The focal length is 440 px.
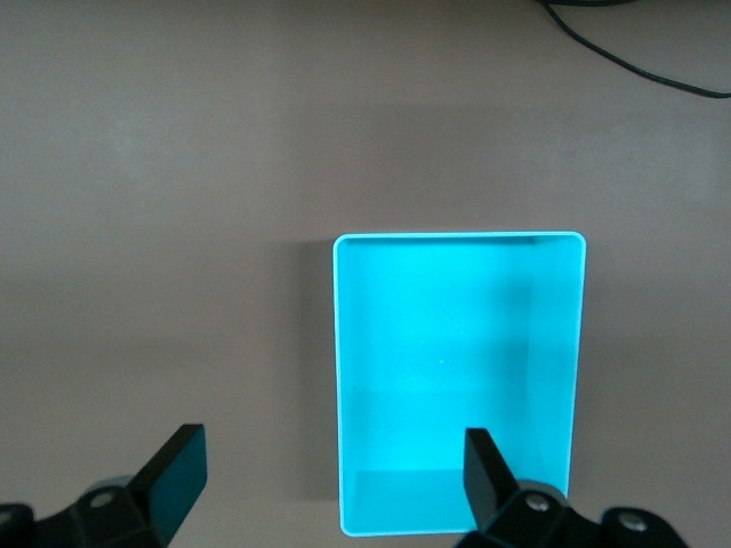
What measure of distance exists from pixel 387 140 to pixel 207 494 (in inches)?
19.41

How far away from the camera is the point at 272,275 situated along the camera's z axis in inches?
20.47

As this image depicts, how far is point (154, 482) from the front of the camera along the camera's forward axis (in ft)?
0.375

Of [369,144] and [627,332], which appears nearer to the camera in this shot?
[369,144]

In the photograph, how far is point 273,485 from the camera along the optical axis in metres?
0.561

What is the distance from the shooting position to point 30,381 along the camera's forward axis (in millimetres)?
533

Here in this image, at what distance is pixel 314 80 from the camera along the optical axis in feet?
1.603

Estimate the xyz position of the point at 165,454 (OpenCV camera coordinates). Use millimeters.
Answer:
(-59, 52, 127)

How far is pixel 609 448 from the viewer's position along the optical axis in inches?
22.15

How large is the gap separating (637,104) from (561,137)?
9.4 centimetres

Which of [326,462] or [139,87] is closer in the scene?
[139,87]

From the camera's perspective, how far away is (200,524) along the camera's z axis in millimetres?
567

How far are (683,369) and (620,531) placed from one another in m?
0.573

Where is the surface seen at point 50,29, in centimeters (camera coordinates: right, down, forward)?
(-34.3, -26.7, 47.5)

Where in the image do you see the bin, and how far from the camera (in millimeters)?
(462, 383), 542 millimeters

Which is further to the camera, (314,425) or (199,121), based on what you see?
(314,425)

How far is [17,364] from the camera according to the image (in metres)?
0.529

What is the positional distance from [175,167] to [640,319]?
0.581 metres
